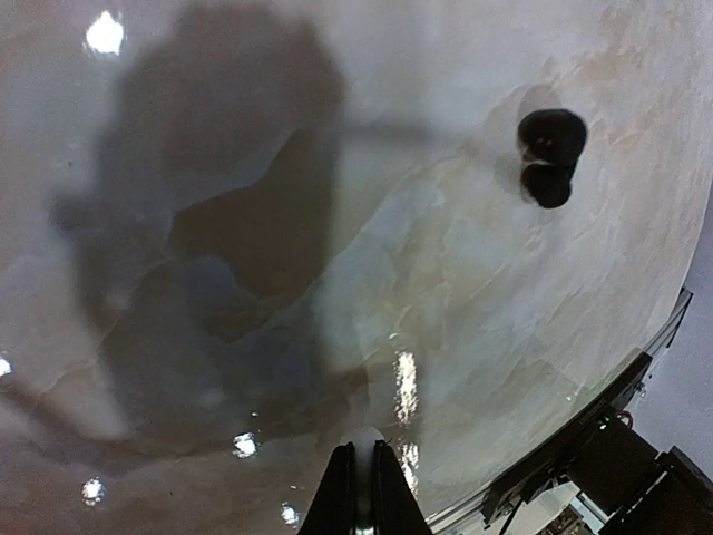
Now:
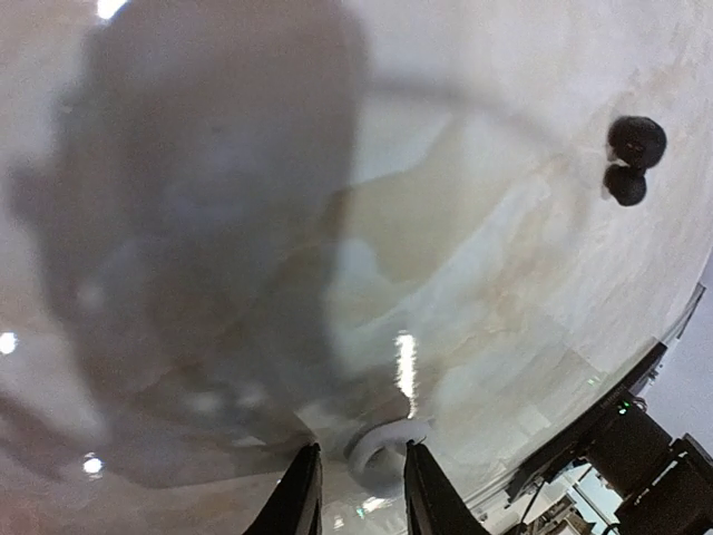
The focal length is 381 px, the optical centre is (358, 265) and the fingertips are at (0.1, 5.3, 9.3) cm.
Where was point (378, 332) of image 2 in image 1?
[257, 345]
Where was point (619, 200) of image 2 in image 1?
[541, 202]
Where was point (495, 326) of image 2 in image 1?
[404, 342]
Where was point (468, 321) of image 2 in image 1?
[366, 337]
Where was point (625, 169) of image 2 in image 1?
[547, 169]
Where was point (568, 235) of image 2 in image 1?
[483, 244]
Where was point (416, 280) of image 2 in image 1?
[285, 294]
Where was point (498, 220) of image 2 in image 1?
[377, 230]
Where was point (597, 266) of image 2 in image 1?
[534, 276]
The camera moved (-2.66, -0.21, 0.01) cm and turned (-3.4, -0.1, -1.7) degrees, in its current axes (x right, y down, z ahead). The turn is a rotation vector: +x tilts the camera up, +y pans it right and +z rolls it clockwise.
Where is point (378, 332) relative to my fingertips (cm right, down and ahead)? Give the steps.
Same point in image 1: (257, 345)
Lens distortion: small
Without the rotation = (257, 345) rotated by (3.4, 0.1, 1.7) degrees = (257, 319)
Shift in x = 257 - 378 = -121 px
Pixels from centre = 257 - 358 = -101 px
Depth = (focal length × move right - pixels from centre × move ahead) / shift = (381 × (-2.66) - (-101) × 0.01) / (-121) = (-1013.46 - (-1.01)) / (-121) = -1012.45 / (-121) = 8.4 cm
Right of the camera = (x - centre x) × depth / focal length = (378 - 358) × 8.4 / 381 = 0.4 cm
Down from the camera = (y - centre y) × depth / focal length = (332 - 265) × 8.4 / 381 = 1.5 cm
From the fingertips = (right, down, depth) - fingertips = (0.4, 1.5, 8.4) - (0.1, 5.3, 9.3) = (0.3, -3.8, -0.9) cm
Would the fingertips close on that exact spot? no
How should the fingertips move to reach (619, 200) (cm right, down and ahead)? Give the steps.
Same point in image 1: (541, 202)
Lens distortion: too large to triangulate
Depth by eye ≈ 9.1 cm
Right of the camera ≈ 7.5 cm
Down from the camera ≈ -1.9 cm
From the fingertips = (right, down, depth) - fingertips = (7.5, -1.9, 9.1) - (0.1, 5.3, 9.3) = (7.4, -7.2, -0.2) cm
Would the fingertips close on that exact spot? no
